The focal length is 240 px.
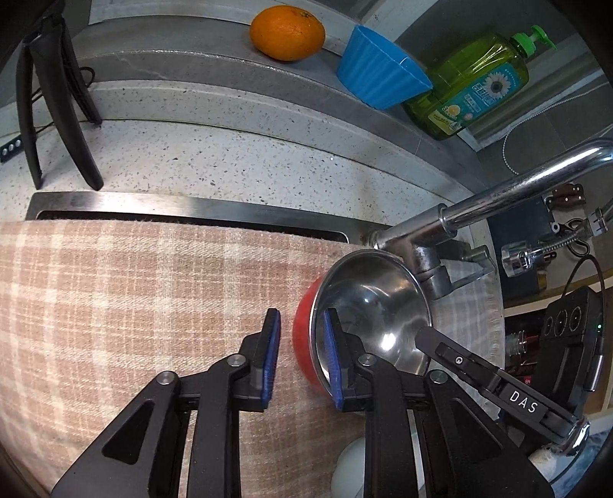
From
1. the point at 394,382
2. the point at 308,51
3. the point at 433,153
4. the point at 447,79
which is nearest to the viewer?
the point at 394,382

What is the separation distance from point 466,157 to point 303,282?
0.442 m

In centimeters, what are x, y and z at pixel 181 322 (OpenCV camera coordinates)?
(-7.9, 4.5, 13.6)

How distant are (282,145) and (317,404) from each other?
0.883ft

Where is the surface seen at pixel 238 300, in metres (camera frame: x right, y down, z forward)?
(-0.044, 0.032, 0.158)

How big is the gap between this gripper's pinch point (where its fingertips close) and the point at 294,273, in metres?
0.056

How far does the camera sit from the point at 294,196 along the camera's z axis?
0.246 m

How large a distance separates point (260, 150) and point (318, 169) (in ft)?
0.242

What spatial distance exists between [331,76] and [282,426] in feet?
1.120

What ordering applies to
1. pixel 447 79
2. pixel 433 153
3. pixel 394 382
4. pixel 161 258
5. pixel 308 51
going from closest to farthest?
pixel 394 382
pixel 161 258
pixel 308 51
pixel 447 79
pixel 433 153

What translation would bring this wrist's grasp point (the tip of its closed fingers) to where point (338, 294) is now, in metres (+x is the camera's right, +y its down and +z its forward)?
(0.027, -0.006, 0.037)

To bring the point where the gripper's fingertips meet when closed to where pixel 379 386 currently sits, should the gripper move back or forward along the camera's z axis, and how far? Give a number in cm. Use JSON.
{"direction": "back", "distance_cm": 6.7}

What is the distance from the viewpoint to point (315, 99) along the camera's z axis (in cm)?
21.4

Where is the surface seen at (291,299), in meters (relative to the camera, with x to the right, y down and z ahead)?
(-0.008, 0.035, 0.176)

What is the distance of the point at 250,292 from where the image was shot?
164mm

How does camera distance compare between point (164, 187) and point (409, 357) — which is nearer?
point (409, 357)

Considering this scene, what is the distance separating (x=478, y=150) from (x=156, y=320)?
2.204 feet

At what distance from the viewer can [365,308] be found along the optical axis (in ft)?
0.578

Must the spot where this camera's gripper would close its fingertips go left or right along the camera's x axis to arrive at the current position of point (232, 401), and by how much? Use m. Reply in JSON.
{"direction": "left", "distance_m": 0.022}

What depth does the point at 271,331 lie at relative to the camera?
3.96 inches

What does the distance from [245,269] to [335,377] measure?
4.37 inches

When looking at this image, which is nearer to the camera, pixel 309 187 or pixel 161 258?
pixel 161 258

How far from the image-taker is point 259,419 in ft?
0.445

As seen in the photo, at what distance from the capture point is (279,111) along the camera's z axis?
218 mm

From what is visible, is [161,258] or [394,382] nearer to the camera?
[394,382]

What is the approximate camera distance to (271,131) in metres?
0.243

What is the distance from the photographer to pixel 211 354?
13.7cm
